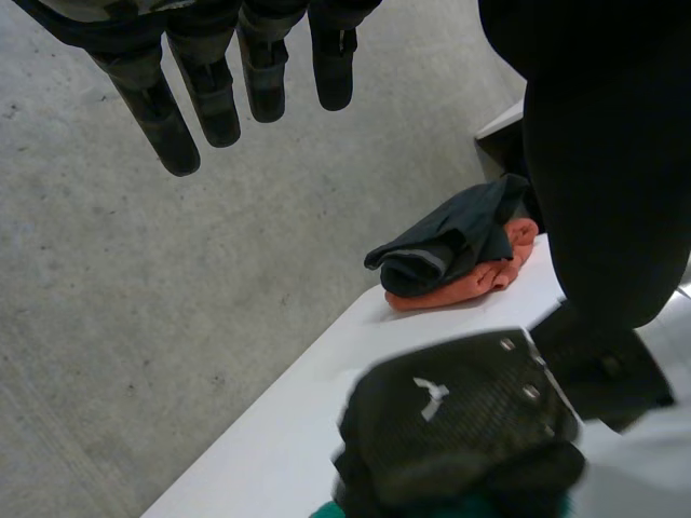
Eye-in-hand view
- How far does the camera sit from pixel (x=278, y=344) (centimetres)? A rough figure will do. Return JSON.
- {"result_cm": 81}
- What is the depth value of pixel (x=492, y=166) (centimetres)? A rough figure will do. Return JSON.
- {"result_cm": 178}
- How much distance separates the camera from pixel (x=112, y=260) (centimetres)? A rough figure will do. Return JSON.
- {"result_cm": 64}
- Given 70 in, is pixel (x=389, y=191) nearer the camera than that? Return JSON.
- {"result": true}
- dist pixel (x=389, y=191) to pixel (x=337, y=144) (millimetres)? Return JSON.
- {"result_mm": 210}
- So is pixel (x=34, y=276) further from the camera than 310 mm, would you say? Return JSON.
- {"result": true}
